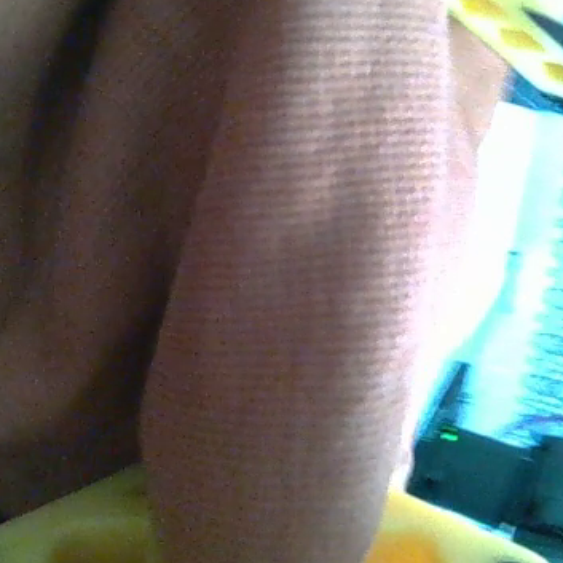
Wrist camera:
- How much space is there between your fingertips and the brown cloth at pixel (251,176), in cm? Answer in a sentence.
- Right now, the brown cloth at pixel (251,176) is 5.7 centimeters from the gripper tips.
